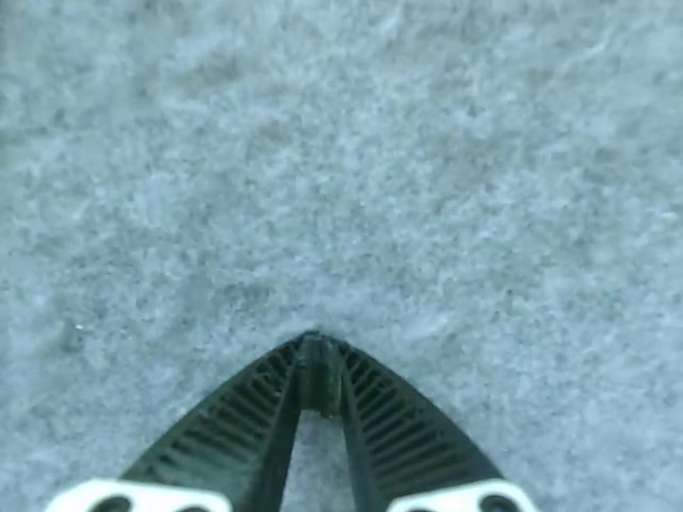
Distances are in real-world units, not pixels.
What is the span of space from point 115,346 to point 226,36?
7.9 centimetres

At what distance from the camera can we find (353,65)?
0.108m

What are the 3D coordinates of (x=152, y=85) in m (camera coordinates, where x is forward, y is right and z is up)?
(0.112, -0.047, 0.039)

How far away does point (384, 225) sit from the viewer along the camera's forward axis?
4.44 inches

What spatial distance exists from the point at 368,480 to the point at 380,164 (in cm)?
6.6

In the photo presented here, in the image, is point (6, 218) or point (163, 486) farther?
point (6, 218)

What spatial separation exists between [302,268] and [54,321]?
0.064 m

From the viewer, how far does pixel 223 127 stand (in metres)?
0.112

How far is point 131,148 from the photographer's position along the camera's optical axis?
0.374 ft

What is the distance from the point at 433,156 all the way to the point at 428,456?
63 mm

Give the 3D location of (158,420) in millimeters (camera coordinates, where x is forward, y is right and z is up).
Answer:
(122, -50, -42)

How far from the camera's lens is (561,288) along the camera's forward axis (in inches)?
4.41

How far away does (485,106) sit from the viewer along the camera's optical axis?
4.22 inches

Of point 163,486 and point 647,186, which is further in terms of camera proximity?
point 647,186

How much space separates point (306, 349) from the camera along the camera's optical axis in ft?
0.359

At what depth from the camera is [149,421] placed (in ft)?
0.401

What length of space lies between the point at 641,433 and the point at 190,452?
102mm

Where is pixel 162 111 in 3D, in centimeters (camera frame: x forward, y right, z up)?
(11.2, -4.5, 3.4)

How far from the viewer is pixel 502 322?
0.374 feet

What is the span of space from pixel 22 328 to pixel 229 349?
0.174 feet

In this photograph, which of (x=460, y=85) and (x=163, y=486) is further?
(x=460, y=85)
